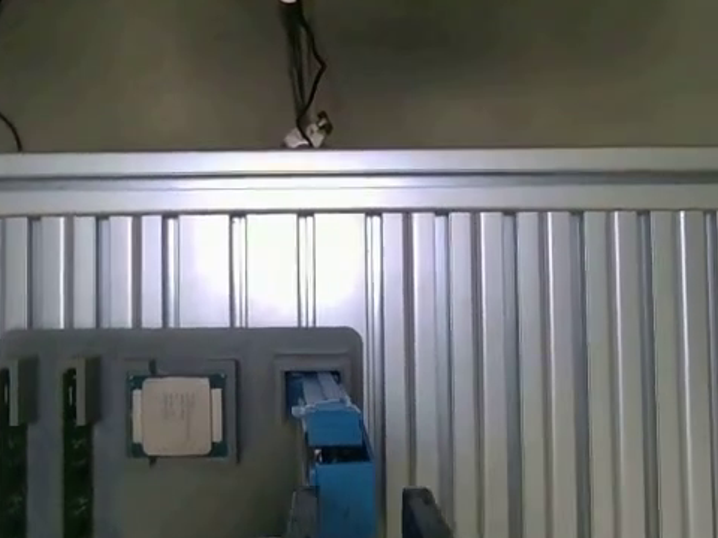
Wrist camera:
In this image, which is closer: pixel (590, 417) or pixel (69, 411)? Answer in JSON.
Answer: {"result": "pixel (69, 411)"}
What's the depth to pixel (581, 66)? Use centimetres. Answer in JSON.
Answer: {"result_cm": 123.1}
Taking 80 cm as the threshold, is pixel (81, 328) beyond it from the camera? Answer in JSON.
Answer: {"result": false}
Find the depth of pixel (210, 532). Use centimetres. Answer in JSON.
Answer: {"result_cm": 31.9}
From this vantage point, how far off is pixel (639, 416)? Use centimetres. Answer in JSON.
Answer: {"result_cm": 35.0}
